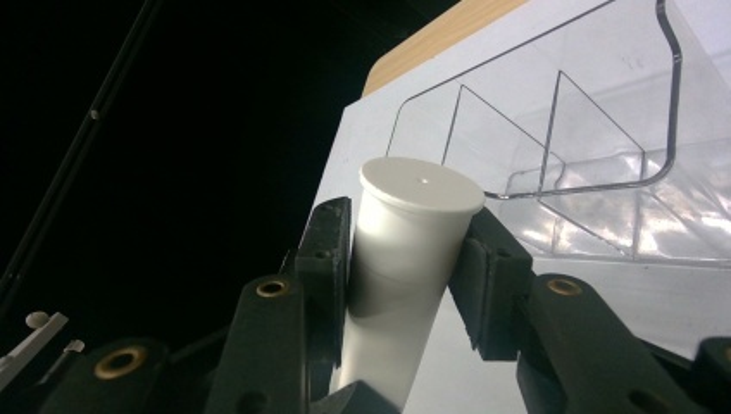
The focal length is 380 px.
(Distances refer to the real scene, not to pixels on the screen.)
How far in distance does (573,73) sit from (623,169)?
0.257ft

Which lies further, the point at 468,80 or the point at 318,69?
the point at 318,69

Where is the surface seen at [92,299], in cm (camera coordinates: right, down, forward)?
(-75.9, 25.9, 103.5)

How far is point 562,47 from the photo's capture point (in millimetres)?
143

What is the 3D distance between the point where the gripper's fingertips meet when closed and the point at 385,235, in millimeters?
34

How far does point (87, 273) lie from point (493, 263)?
124.9cm

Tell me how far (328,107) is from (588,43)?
47.87 inches

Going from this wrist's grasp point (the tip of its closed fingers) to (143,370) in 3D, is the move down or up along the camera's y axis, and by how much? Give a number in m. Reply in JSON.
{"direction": "down", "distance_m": 0.016}

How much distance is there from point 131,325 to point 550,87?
4.124 ft

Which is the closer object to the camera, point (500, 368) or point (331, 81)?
point (500, 368)

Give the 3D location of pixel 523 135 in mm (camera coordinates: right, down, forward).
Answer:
(86, -39, 204)

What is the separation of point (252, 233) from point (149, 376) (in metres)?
1.210

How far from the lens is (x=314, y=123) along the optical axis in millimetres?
1280

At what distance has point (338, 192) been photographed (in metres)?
0.488

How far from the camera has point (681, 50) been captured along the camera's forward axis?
11.0cm

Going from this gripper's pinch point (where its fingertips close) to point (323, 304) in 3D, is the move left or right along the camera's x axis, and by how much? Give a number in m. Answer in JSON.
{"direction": "left", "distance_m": 0.017}

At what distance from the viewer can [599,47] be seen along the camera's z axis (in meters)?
0.137

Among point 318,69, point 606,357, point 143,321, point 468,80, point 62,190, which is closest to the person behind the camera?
point 606,357

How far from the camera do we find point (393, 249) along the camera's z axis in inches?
3.10

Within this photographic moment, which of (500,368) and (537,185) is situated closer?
(500,368)

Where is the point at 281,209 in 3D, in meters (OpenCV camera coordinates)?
(-0.276, 0.011, 1.248)

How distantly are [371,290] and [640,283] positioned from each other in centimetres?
15.6

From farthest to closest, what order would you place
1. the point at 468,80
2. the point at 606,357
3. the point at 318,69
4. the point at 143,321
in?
the point at 318,69 > the point at 143,321 > the point at 468,80 > the point at 606,357

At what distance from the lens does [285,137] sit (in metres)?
1.238

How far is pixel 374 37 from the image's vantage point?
1364mm

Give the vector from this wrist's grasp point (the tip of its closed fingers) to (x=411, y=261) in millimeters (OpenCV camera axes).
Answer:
(1, 5, -33)

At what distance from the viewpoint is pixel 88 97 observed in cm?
99.6
